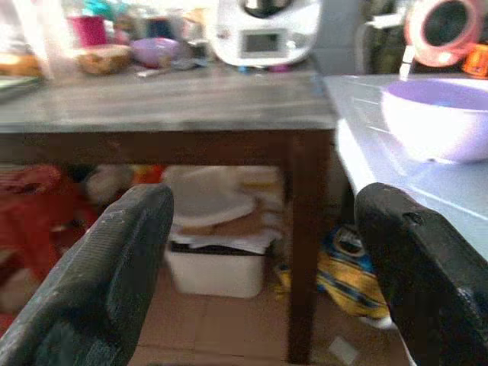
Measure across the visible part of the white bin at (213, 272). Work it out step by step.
Actual size ≈ 29.4 cm
Edges: (170, 268), (262, 278)
Size in the image = sqrt((262 - 170)^2 + (278 - 268)^2) = 93 px
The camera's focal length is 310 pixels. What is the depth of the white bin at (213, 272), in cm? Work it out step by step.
Distance from the camera = focal length * actual size / size in the image = 310 * 29.4 / 93 = 98.0 cm
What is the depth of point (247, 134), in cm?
50.2
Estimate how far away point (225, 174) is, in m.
1.157
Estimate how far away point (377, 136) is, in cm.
38.0
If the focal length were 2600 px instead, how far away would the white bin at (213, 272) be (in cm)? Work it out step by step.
Distance from the camera = focal length * actual size / size in the image = 2600 * 29.4 / 93 = 821.9 cm
